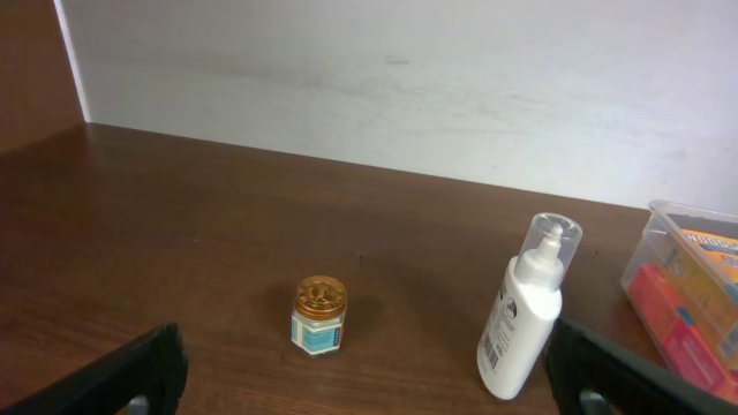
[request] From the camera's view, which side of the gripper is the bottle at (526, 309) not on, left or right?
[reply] left
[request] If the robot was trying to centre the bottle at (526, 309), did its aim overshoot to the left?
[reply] yes
